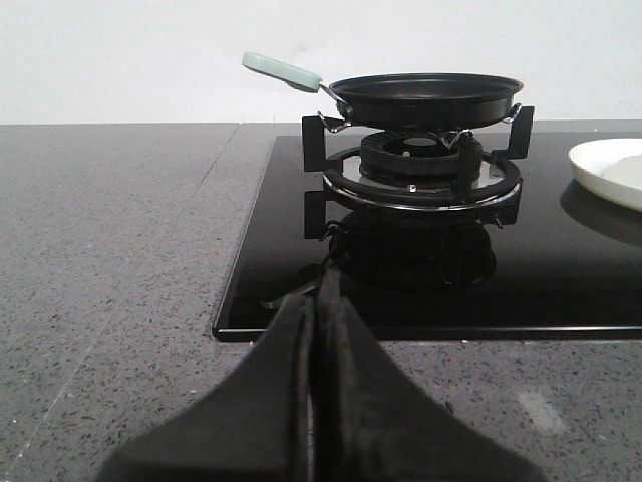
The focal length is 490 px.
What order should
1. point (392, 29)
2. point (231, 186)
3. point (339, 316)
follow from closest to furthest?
point (339, 316) → point (231, 186) → point (392, 29)

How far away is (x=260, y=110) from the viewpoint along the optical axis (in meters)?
0.72

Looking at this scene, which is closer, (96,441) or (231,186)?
(96,441)

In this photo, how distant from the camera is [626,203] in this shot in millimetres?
380

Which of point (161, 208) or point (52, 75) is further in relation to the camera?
point (52, 75)

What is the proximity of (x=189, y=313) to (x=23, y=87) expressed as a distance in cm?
59.6

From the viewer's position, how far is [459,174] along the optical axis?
1.327ft

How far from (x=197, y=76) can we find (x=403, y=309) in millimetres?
541

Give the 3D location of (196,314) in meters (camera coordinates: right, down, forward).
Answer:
(-0.069, 0.053, 0.270)

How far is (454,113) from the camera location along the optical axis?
1.196 feet

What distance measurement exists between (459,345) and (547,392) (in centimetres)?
4.3

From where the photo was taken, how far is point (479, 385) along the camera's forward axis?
0.22 m

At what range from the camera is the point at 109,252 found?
34.2cm

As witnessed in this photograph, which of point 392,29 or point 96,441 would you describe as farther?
point 392,29

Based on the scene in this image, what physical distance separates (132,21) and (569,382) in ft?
2.17

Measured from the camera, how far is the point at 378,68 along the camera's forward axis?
0.69m

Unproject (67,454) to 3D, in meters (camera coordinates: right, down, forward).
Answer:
(-0.096, 0.089, 0.187)

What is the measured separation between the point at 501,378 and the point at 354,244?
140mm

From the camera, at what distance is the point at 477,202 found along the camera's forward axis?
1.302 feet

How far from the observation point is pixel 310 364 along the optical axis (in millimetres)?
102

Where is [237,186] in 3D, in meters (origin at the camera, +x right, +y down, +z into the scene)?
(-0.081, -0.031, 0.468)

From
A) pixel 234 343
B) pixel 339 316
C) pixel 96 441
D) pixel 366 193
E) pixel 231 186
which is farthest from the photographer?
pixel 231 186

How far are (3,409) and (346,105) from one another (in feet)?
0.99
